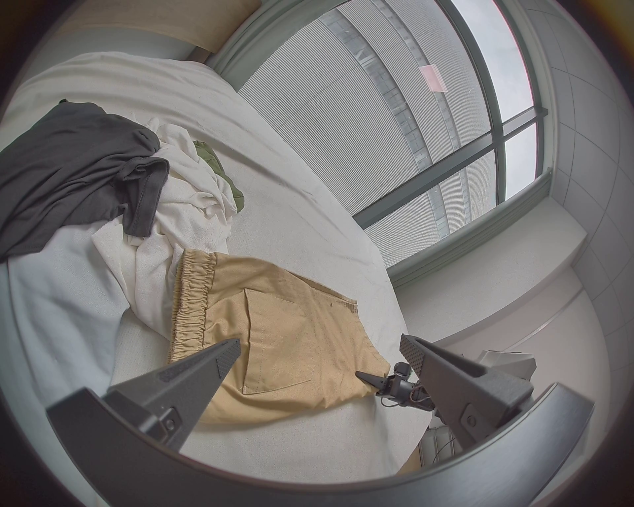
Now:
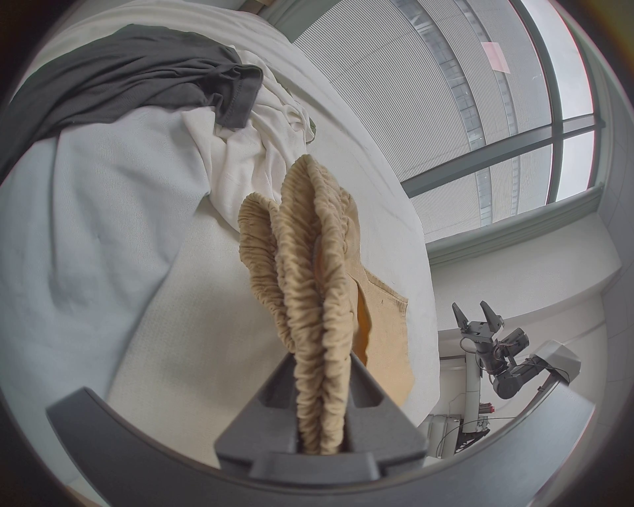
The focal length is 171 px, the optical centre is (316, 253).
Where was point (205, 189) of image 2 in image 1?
[123, 307]
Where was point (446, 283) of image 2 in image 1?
[413, 302]
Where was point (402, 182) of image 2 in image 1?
[356, 215]
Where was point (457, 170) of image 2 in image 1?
[405, 196]
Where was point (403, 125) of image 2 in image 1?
[348, 163]
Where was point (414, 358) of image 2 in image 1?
hidden
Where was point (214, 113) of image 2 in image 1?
[121, 225]
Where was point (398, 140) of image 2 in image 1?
[346, 177]
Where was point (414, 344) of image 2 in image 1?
hidden
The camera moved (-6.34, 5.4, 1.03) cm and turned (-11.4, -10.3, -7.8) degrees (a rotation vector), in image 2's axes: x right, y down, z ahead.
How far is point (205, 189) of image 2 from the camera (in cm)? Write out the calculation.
Match in image 1: (123, 307)
Lens distortion: too large to triangulate
Depth by eye ~ 11.7 cm
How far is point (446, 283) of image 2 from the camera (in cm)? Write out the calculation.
Match in image 1: (413, 302)
Lens distortion: too large to triangulate
Depth by eye ~ 167.0 cm
